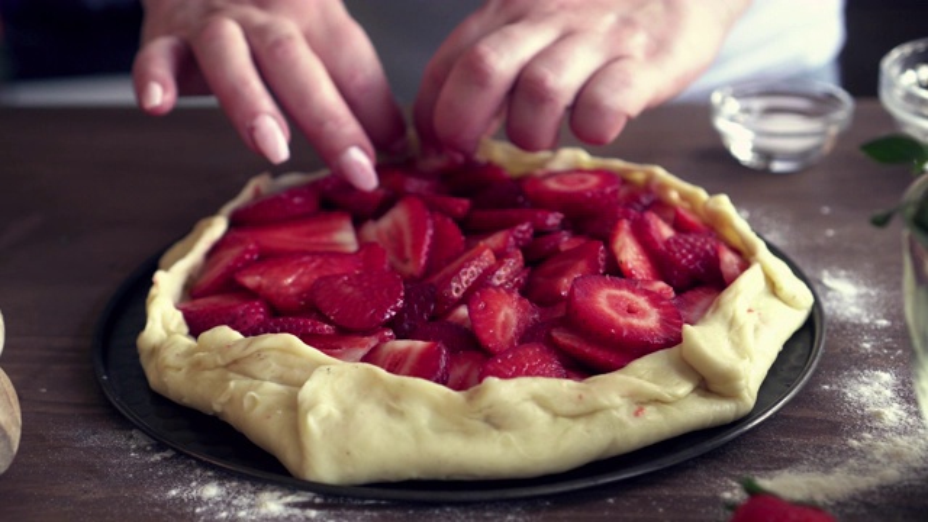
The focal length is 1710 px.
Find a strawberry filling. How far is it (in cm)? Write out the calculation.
Location: (466, 273)
Edge pixels: (196, 273), (740, 273)
Apparent span = 740 − 196 = 544 px
Real span ≈ 20.2 cm
Distance = focal length × real span ÷ apparent span = 1710 × 20.2 ÷ 544 = 63.5 cm
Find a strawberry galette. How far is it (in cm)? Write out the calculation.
Location: (469, 316)
Edge pixels: (138, 340), (811, 305)
Apparent span = √((811 − 138)² + (340 − 305)²) = 674 px
Real span ≈ 24.1 cm
Distance = focal length × real span ÷ apparent span = 1710 × 24.1 ÷ 674 = 61.1 cm
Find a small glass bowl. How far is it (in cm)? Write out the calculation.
Location: (780, 122)
Edge pixels: (714, 125), (850, 119)
Apparent span = √((850 − 714)² + (125 − 119)²) = 136 px
Real span ≈ 6.5 cm
Distance = focal length × real span ÷ apparent span = 1710 × 6.5 ÷ 136 = 81.7 cm
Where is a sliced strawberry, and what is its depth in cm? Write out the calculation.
Location: (303, 235)
Edge pixels: (226, 234), (354, 232)
Apparent span = √((354 − 226)² + (234 − 232)²) = 128 px
Real span ≈ 5.0 cm
Distance = focal length × real span ÷ apparent span = 1710 × 5.0 ÷ 128 = 66.8 cm
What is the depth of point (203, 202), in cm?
80.6
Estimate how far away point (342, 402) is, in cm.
56.6
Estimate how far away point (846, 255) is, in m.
0.718
